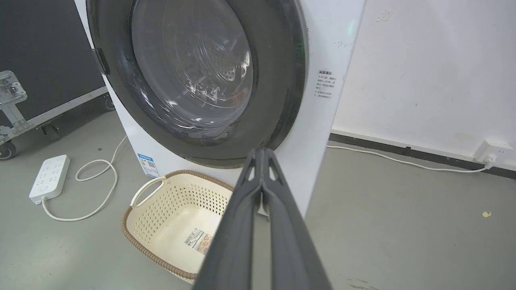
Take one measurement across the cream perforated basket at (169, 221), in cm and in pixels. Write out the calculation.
Real span ~ 25.7 cm
Edges: (153, 260), (191, 171)
Span in pixels = sqrt((191 - 153)**2 + (260 - 171)**2) = 97 px
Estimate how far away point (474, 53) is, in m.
0.62
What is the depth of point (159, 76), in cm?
49.0
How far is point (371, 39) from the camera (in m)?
0.71
